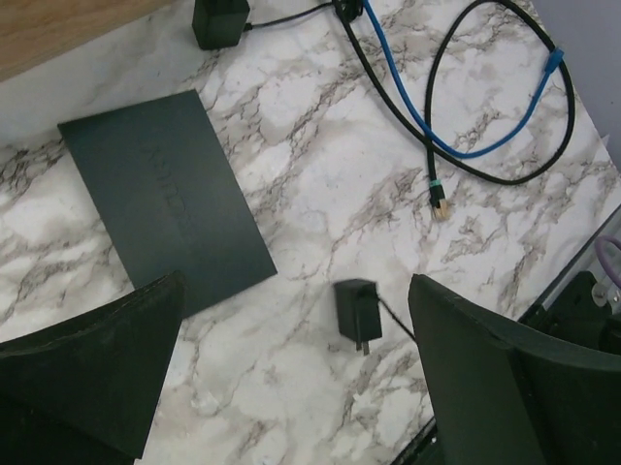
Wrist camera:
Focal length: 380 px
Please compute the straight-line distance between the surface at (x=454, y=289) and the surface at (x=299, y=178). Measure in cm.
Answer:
20.2
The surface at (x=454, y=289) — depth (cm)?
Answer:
39.9
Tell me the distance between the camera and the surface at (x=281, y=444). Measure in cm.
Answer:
31.6
